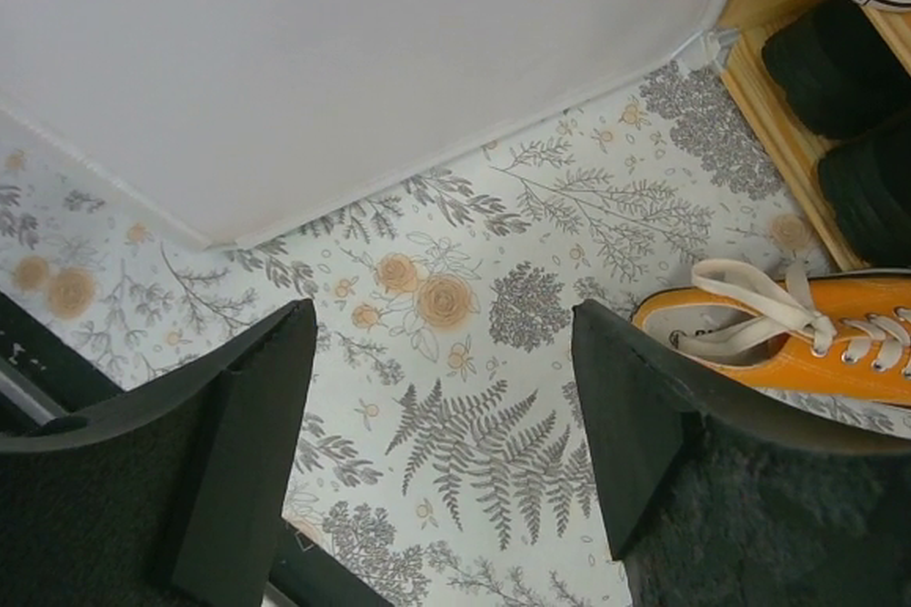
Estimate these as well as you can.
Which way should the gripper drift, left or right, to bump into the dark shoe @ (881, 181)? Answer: right
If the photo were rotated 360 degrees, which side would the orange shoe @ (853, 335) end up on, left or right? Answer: right
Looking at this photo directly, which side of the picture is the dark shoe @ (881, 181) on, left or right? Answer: right
